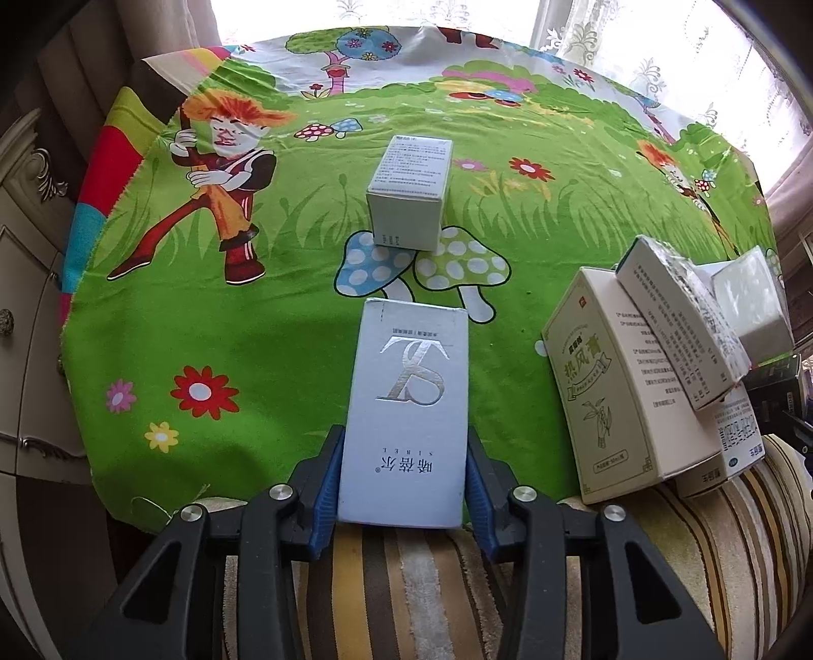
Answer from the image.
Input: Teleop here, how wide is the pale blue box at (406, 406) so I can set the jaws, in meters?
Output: 0.041
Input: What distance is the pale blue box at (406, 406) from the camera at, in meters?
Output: 0.106
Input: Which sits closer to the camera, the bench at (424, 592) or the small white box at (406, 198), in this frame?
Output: bench
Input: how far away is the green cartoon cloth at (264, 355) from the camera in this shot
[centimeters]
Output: 14.9
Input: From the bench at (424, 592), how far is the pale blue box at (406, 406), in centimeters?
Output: 6.4
